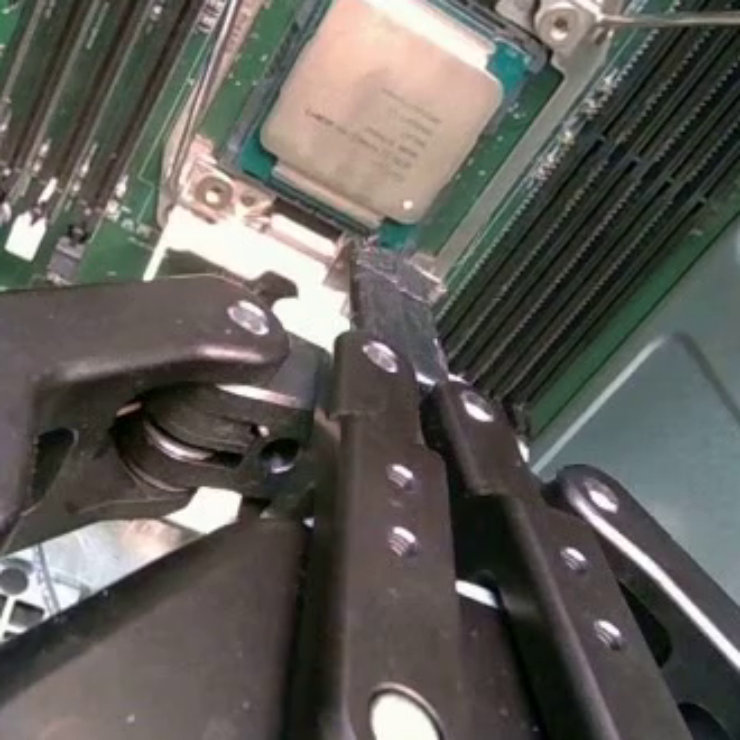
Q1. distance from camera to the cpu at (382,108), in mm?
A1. 192 millimetres

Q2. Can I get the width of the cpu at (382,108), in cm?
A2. 4.3 centimetres

